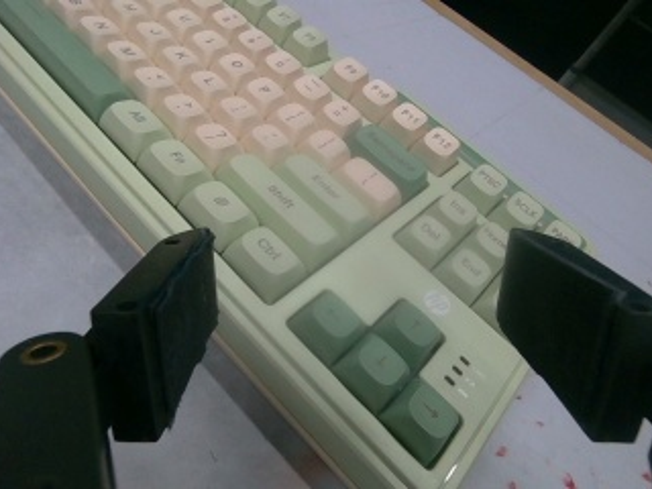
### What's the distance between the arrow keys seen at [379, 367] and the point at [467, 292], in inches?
2.0

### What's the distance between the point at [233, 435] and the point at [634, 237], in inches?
11.0

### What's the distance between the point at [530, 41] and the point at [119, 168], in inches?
66.7

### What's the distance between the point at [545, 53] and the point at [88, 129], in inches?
66.1

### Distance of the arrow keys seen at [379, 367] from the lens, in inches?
5.0

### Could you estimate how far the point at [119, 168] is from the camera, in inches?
5.9

